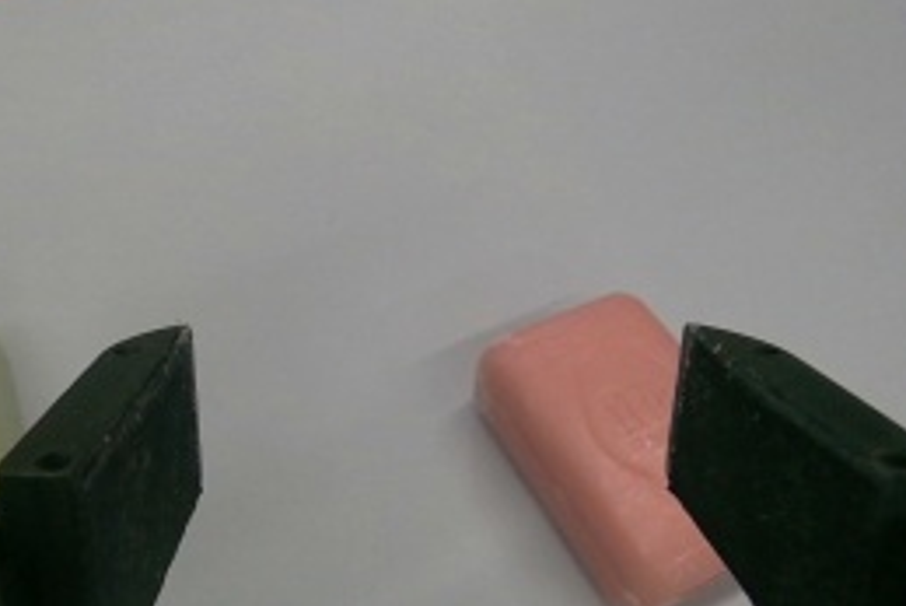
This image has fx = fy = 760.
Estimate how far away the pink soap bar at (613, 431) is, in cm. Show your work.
True span ~ 7.5 cm
Opposite edges: (542, 322), (710, 580)
Span in pixels = sqrt((710 - 542)**2 + (580 - 322)**2) = 308 px
Distance = focal length * true span / span in pixels = 760 * 7.5 / 308 = 18.5 cm
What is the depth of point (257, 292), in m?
0.245
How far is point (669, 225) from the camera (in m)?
0.271
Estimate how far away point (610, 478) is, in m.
0.181
